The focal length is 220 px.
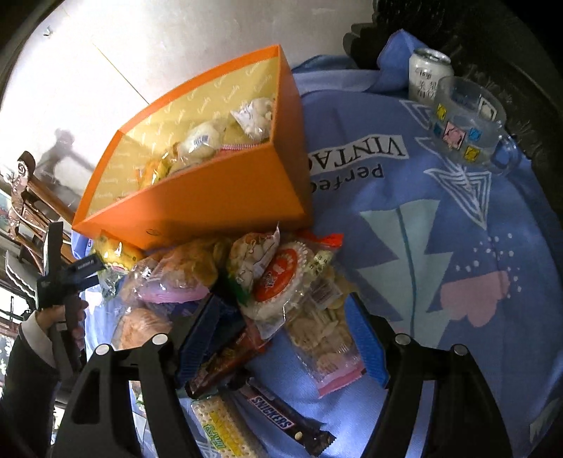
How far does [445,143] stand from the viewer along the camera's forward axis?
175 mm

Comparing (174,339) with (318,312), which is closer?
(174,339)

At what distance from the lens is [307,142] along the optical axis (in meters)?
0.254

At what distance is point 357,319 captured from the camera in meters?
0.094

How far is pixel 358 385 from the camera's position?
0.143 metres

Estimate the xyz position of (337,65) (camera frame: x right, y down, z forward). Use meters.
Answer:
(0.094, -0.300, 0.271)

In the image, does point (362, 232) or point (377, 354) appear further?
point (362, 232)

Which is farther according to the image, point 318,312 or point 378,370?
point 318,312

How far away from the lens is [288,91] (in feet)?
0.588

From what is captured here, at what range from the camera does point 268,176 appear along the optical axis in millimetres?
138

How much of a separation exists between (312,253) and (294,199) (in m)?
0.043

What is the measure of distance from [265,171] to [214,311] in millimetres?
89

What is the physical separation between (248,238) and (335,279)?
0.264 ft

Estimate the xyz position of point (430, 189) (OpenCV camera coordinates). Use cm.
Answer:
(15.1, -5.2, 17.8)

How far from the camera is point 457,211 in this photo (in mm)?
164

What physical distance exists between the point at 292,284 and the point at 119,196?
0.354m

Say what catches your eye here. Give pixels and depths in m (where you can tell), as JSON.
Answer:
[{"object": "clear pink-edged cracker bag", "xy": [324, 338]}, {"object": "round red-labelled cracker pack", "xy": [278, 278], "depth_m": 0.158}, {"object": "can", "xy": [428, 78]}, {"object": "orange box", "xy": [197, 201], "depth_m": 0.163}, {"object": "glass cup", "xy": [465, 120]}, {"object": "yellow-green cracker pack", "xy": [218, 433]}]

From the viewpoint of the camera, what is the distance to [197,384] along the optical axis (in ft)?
0.568
